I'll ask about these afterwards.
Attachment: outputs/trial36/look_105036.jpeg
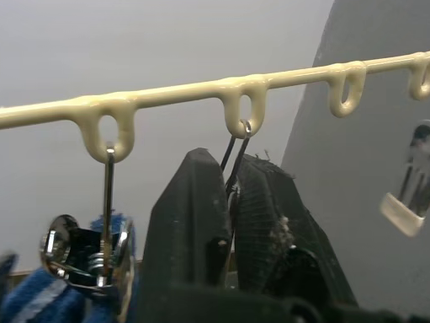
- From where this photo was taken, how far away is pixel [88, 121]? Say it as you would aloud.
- Four inches
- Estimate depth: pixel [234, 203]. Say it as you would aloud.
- Four inches
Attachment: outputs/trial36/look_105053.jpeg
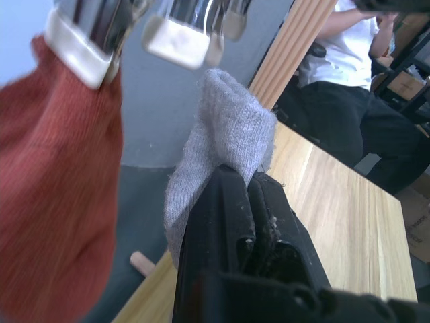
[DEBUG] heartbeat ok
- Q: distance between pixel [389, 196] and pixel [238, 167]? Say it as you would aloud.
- Seventeen inches
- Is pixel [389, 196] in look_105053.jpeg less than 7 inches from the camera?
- No
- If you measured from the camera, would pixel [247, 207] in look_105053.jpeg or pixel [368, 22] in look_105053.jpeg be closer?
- Pixel [247, 207] in look_105053.jpeg
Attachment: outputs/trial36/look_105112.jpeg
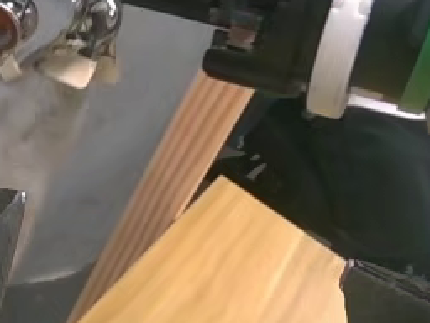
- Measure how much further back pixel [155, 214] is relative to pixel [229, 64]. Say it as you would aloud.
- Seventeen inches
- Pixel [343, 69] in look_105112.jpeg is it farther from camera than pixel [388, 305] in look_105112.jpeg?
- Yes
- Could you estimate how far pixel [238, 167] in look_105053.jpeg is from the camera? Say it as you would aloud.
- Three inches
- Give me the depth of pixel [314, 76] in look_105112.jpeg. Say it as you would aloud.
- Eight inches
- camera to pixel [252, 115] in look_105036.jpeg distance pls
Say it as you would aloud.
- Five inches
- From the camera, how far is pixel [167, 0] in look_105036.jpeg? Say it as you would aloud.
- Twenty-nine inches
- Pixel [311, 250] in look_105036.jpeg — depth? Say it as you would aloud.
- Three inches
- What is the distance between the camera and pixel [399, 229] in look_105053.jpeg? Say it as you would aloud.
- Fourteen inches
